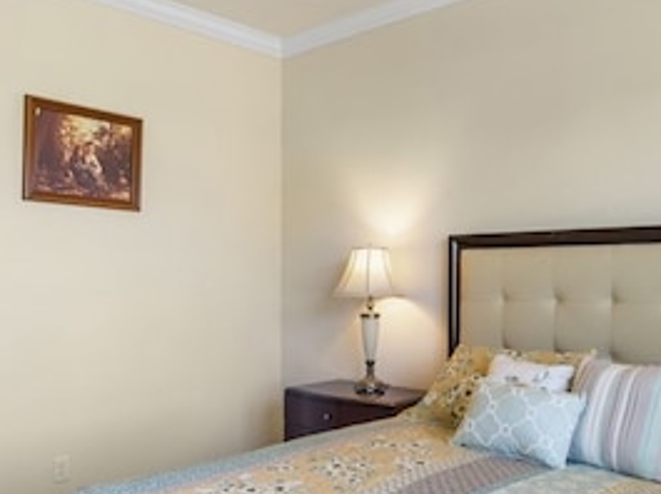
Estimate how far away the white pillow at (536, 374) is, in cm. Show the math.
Endpoints: (489, 365), (572, 379)
Actual size: about 31.3 cm
Apparent size = sqrt((572 - 489)^2 + (379 - 365)^2) = 84 px
Focal length: about 680 px
Distance = focal length * actual size / apparent size = 680 * 31.3 / 84 = 253.4 cm
